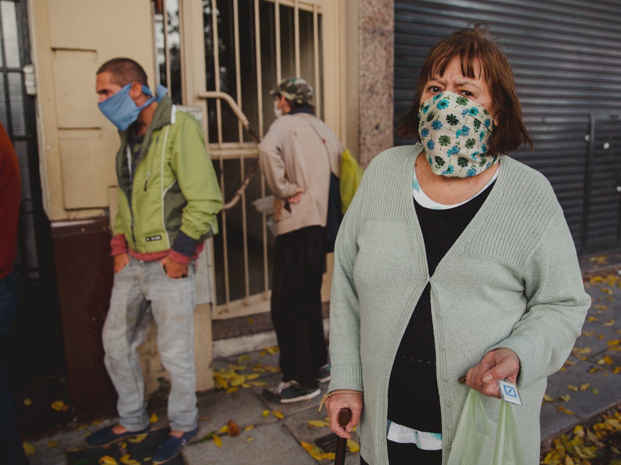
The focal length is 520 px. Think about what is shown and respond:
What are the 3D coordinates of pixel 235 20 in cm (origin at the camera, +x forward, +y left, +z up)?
(423, 60, 172)

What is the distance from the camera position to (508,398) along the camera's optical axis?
4.30ft

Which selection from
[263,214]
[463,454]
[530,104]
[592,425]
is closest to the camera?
[463,454]

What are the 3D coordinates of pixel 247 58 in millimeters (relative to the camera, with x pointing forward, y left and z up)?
(4565, 554, 1525)

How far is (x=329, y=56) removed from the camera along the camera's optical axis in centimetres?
480

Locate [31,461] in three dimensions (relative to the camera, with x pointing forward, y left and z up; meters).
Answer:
(3.00, 1.62, -1.33)

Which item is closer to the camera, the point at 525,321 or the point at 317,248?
the point at 525,321

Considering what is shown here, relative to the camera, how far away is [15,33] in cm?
342

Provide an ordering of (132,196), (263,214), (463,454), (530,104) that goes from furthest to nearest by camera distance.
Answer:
(530,104), (263,214), (132,196), (463,454)

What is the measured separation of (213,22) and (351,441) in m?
3.37

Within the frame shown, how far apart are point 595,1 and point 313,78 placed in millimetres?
4789

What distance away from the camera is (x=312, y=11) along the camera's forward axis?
470 cm

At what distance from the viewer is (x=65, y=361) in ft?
12.3

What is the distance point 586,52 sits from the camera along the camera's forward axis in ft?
23.5

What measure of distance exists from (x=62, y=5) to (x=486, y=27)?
2556 mm

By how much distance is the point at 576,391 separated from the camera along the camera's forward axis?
3.92m

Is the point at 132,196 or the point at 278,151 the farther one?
the point at 278,151

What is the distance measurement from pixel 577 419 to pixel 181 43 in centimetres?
392

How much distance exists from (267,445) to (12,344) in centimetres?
196

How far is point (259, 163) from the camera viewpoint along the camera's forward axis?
4.05m

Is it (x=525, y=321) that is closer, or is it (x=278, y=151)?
(x=525, y=321)

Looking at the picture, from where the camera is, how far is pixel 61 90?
3141mm

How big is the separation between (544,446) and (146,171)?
2904 mm
